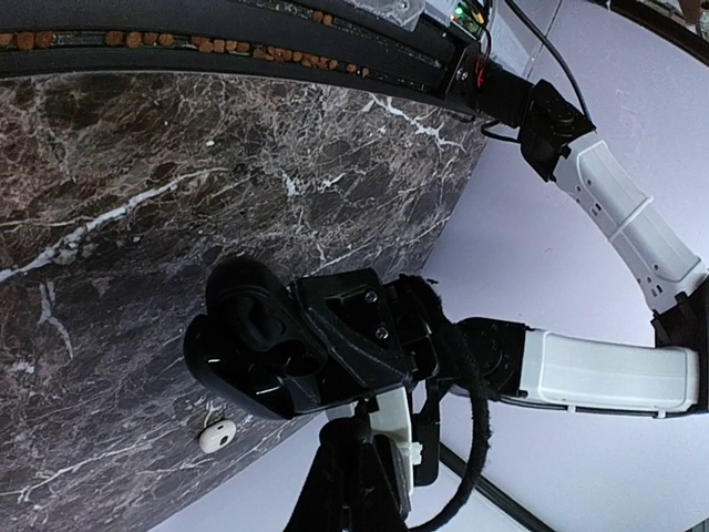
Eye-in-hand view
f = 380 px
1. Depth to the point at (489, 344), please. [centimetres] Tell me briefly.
26.1 cm from the camera.
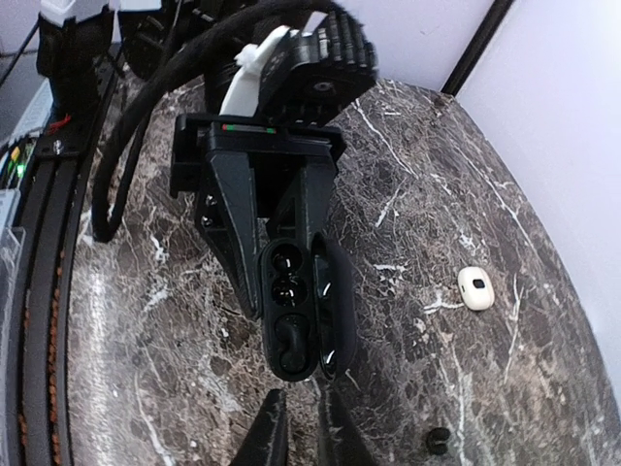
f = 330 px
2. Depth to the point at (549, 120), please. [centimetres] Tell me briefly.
49.3 cm from the camera.
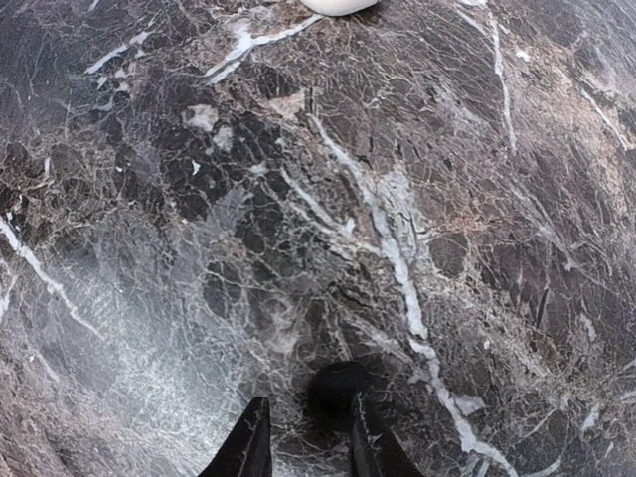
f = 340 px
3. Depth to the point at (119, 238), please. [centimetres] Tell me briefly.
12.1 cm from the camera.
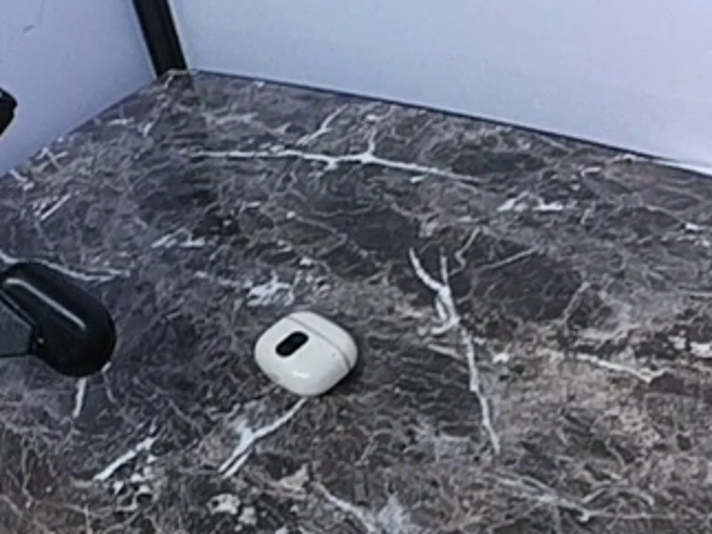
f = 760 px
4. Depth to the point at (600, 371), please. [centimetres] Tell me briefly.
37.1 cm from the camera.
